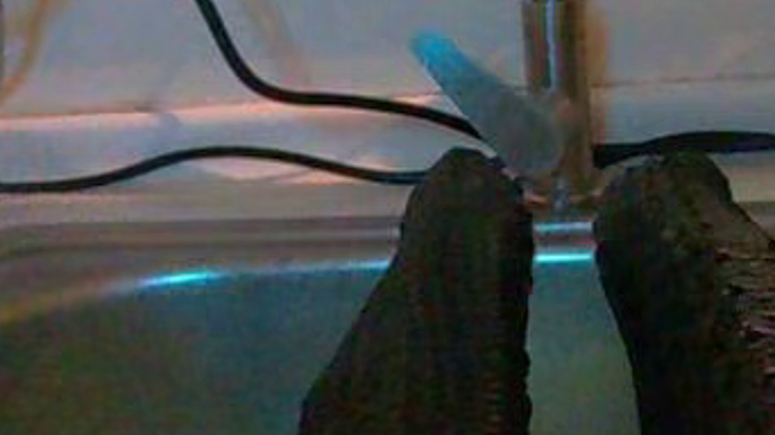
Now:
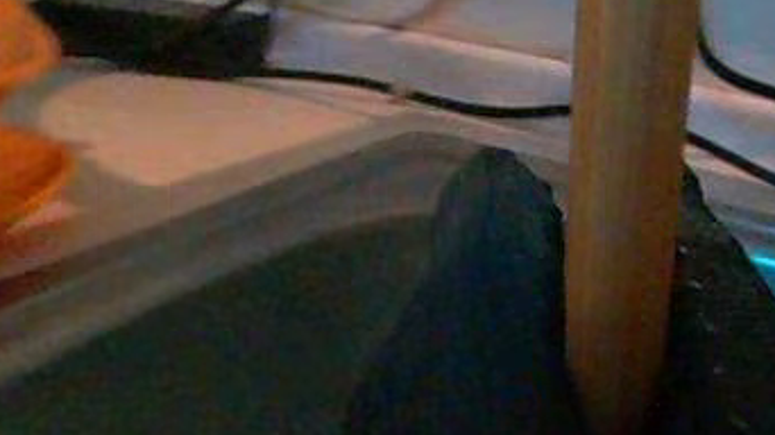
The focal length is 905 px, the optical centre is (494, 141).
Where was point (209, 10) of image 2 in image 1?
out of view
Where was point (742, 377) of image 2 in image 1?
on the gripper
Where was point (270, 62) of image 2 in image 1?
out of view
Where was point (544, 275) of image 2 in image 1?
on the gripper
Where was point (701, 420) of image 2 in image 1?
on the gripper
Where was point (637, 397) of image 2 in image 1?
on the gripper
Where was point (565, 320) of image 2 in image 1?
on the gripper
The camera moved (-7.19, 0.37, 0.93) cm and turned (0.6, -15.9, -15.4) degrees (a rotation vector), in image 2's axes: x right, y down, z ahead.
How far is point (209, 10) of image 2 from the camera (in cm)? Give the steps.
Match in image 1: out of view, so can't triangulate
Estimated depth ≈ 53.6 cm
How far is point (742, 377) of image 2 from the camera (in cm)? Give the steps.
Match in image 1: it moves with the camera, so can't triangulate
Estimated depth ≈ 6.1 cm
